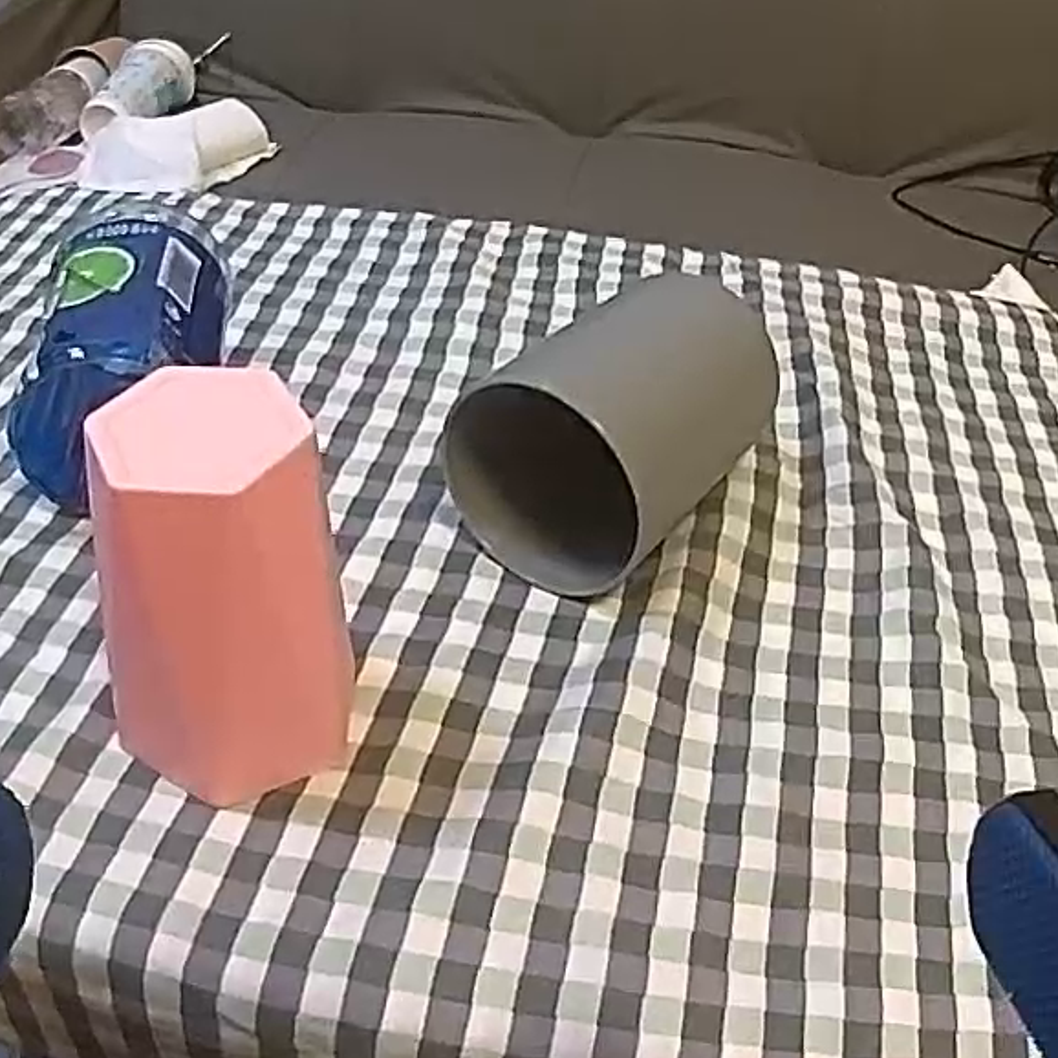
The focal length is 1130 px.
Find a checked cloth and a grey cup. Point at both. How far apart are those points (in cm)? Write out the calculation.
Checked cloth: at (621, 939), depth ≈ 24.6 cm
Grey cup: at (540, 493), depth ≈ 36.2 cm
Gap across the image ≈ 10.3 cm
Depth gap = 36.2 − 24.6 = 11.6 cm
Total distance = √(gap across the image² + depth gap²) = √(10.3² + 11.6²) = 15.5 cm
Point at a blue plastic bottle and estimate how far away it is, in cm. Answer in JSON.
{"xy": [143, 286], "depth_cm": 35.3}
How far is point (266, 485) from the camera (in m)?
0.232
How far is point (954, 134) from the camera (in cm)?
112.7
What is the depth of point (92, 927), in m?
0.237
